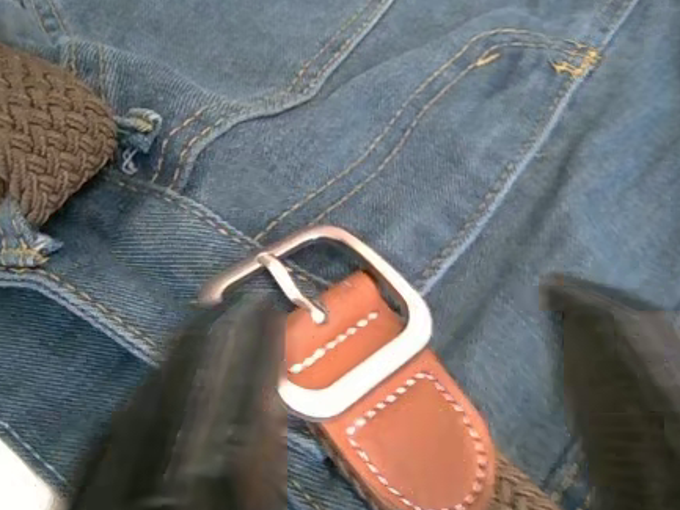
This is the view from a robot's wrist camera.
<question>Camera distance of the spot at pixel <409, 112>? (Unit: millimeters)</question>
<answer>Roughly 210 mm</answer>
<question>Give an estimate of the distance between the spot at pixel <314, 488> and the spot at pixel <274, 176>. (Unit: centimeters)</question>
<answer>Roughly 10 cm</answer>
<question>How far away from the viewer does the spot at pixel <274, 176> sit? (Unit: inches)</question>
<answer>Roughly 8 in</answer>
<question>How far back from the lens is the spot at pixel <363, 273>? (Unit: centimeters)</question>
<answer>Roughly 16 cm</answer>
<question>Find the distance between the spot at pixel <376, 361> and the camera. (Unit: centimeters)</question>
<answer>Roughly 14 cm</answer>
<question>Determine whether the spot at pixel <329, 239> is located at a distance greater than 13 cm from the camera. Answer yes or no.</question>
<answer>Yes</answer>
